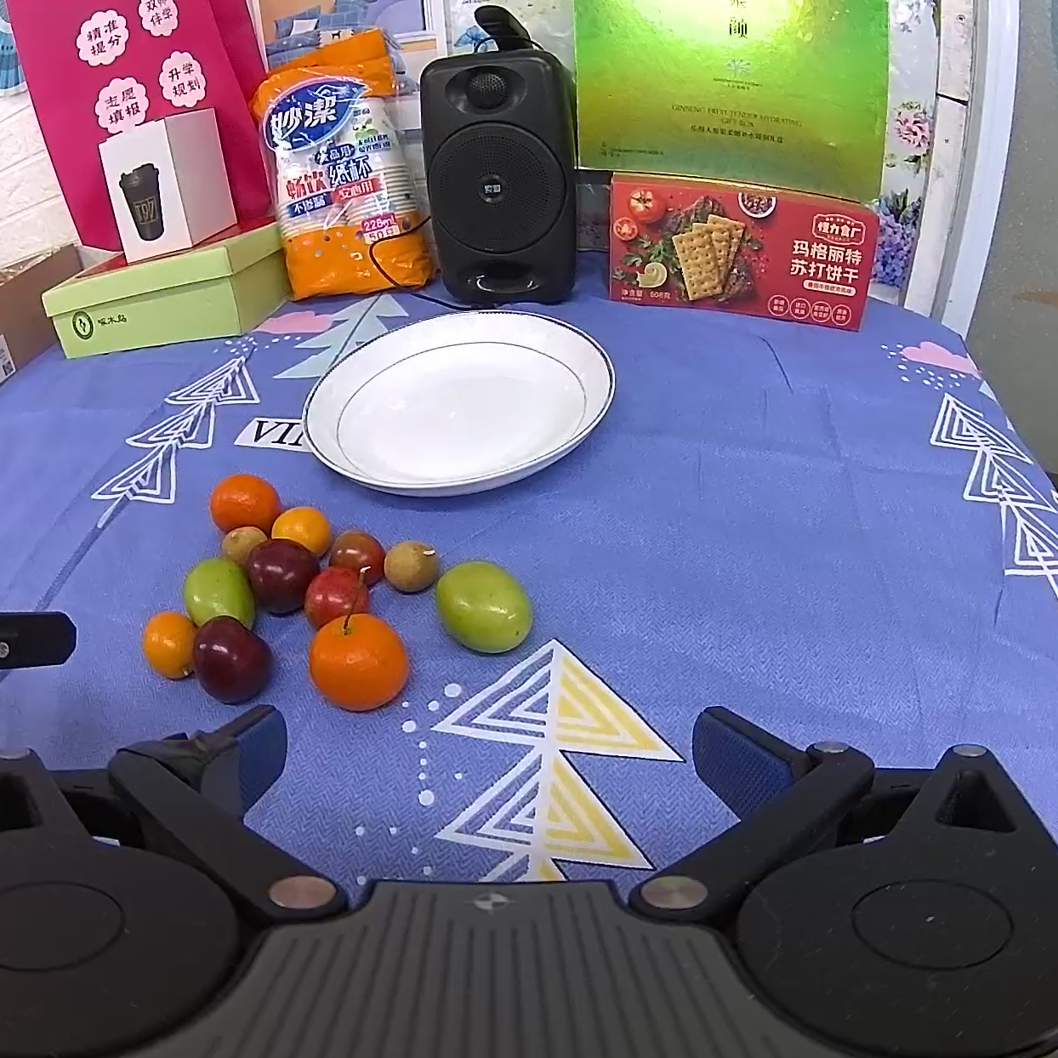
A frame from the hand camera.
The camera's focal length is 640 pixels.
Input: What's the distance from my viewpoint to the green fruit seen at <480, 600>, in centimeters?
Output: Roughly 25.9 cm
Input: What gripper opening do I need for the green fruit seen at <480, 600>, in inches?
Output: Roughly 1.4 in
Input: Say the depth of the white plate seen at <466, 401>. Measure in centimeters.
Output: Roughly 42.2 cm
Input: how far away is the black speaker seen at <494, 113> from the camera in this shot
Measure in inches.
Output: Roughly 16.2 in
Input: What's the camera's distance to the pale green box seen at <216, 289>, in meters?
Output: Roughly 0.513 m
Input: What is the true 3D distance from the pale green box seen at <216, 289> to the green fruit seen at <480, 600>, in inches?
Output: Roughly 17.5 in
